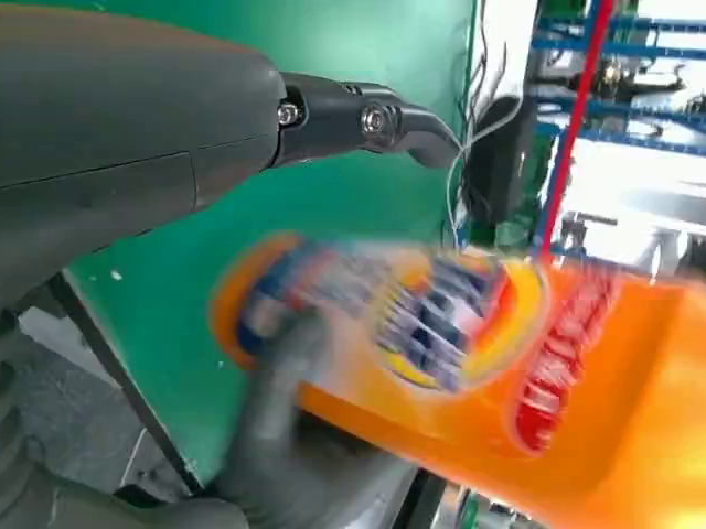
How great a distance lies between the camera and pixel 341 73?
48.1 cm

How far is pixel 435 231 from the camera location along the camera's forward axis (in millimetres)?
919

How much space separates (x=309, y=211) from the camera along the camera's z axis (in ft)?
1.658

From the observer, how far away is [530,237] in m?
2.287

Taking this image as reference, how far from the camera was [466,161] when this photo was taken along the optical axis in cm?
94.6
